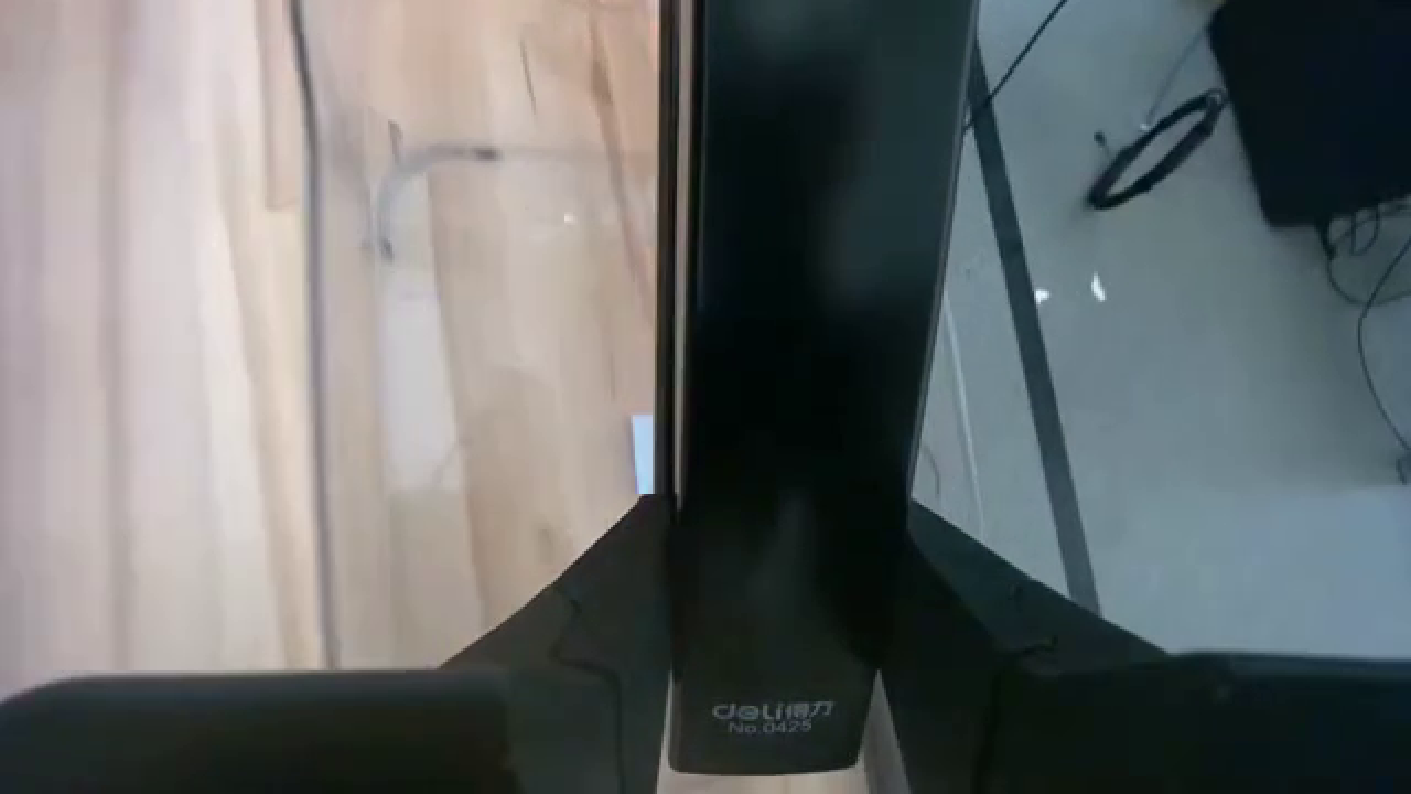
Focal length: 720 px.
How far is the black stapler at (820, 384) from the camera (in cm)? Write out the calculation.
Real size ≈ 2.8 cm
Endpoints: (675, 376), (921, 391)
Size in the image = √((921 − 675)² + (391 − 376)²) = 246 px
Depth = focal length × real size ÷ size in the image = 720 × 2.8 ÷ 246 = 8.2 cm
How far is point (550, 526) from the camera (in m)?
0.24
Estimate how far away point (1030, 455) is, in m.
1.41
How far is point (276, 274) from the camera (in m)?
0.22
